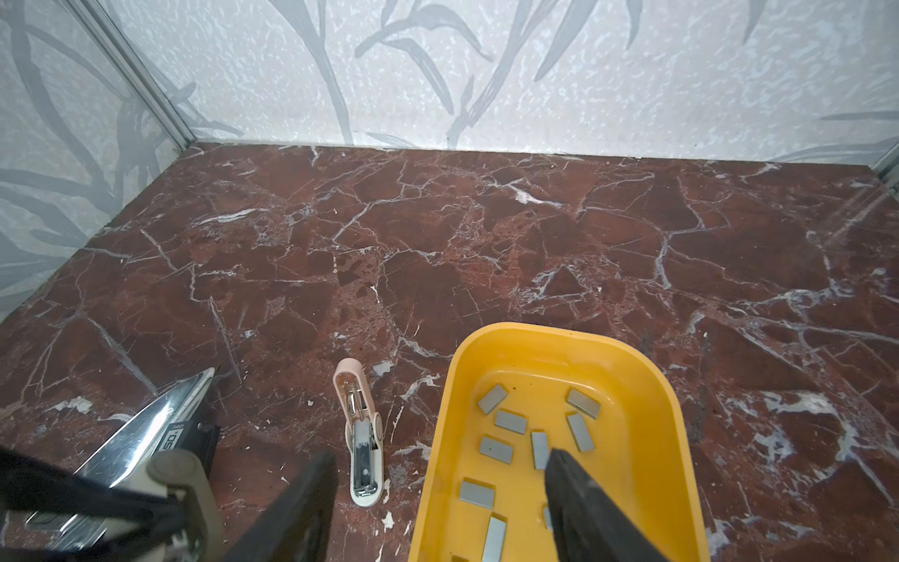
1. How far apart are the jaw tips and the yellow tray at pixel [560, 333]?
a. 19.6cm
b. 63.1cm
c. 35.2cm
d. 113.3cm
a. 19.6cm
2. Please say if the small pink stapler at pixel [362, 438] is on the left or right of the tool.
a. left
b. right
a. left
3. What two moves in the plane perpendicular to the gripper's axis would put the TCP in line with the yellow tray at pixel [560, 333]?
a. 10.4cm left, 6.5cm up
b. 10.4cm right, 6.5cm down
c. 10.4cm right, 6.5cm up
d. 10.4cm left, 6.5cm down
b. 10.4cm right, 6.5cm down
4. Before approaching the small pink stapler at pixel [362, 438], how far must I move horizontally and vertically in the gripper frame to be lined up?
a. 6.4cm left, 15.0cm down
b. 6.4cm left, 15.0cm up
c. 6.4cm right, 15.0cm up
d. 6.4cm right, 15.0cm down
a. 6.4cm left, 15.0cm down
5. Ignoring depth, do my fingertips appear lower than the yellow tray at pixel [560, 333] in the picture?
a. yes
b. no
a. yes
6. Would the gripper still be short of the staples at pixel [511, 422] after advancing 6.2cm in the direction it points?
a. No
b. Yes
b. Yes
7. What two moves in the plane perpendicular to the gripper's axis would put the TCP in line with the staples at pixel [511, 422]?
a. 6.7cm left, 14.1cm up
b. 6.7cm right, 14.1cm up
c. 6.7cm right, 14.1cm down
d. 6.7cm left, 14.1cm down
c. 6.7cm right, 14.1cm down
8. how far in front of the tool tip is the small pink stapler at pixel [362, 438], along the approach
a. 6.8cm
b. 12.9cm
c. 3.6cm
b. 12.9cm
